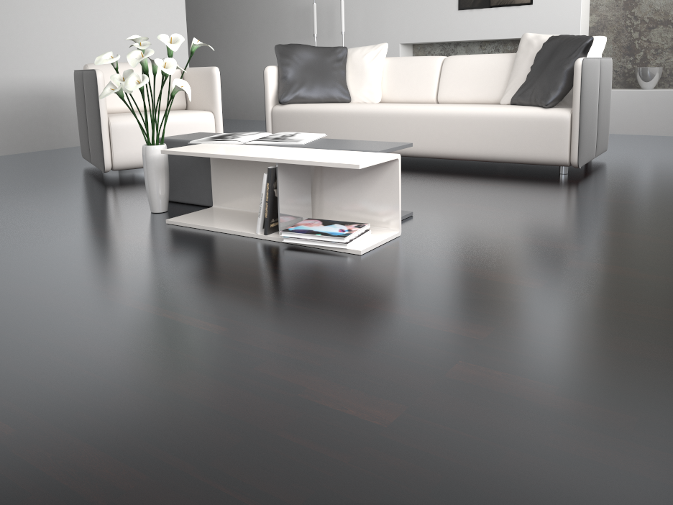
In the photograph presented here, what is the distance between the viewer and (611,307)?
1.68 m

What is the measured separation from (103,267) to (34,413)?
0.93 m

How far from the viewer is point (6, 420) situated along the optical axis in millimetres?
1235

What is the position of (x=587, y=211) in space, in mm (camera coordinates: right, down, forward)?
(1079, -175, 2714)

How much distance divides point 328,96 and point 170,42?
6.71 ft

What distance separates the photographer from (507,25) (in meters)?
5.80

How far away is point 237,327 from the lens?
162 cm

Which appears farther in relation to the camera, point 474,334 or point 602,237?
point 602,237

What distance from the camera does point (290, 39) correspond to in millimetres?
7309

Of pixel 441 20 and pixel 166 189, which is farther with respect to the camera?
pixel 441 20

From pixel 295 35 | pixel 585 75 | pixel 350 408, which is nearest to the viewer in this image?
pixel 350 408

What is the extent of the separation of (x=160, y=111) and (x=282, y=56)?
1033 mm

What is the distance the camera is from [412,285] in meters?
1.89

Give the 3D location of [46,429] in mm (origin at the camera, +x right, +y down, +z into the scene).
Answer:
(-527, 319, 1201)

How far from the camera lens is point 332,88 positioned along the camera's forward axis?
455 cm

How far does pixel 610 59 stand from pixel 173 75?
2956 millimetres

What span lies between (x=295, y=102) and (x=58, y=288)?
2897 millimetres

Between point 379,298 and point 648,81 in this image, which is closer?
point 379,298

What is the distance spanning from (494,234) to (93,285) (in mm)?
1417

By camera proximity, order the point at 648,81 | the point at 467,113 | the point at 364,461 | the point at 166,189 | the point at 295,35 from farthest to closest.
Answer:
the point at 295,35
the point at 648,81
the point at 467,113
the point at 166,189
the point at 364,461

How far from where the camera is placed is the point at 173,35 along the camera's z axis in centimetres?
263

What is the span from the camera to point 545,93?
3.56m

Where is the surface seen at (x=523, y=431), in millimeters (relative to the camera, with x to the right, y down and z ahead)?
(329, 311, 1152)
